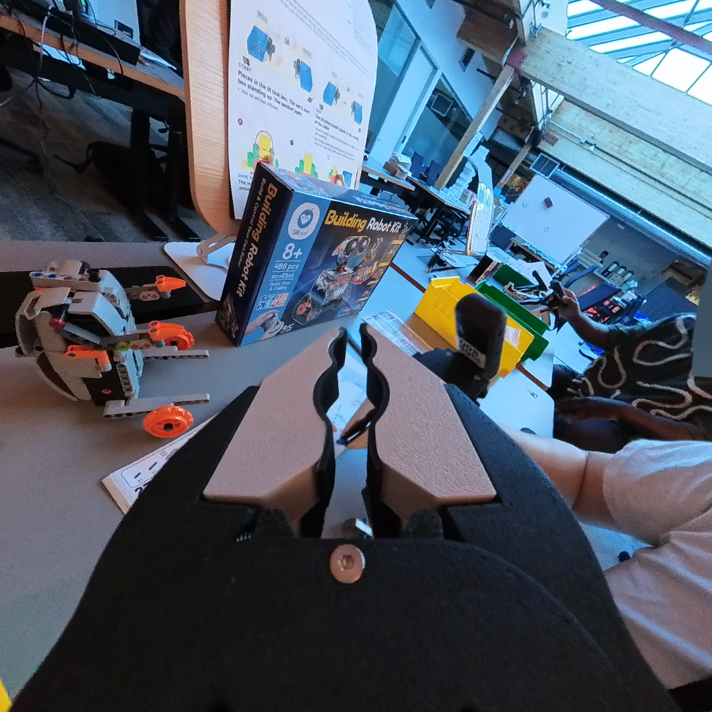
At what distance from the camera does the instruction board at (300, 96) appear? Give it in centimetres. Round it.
It's roughly 39 centimetres from the lens.
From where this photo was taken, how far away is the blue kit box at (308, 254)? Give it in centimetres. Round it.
It's roughly 38 centimetres from the lens.
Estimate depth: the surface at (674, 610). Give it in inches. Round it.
About 11 inches from the camera.
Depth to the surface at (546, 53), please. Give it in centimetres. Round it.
Around 468 centimetres.
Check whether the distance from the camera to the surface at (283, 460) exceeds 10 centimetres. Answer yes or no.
no
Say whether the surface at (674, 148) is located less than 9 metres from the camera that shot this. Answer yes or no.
yes
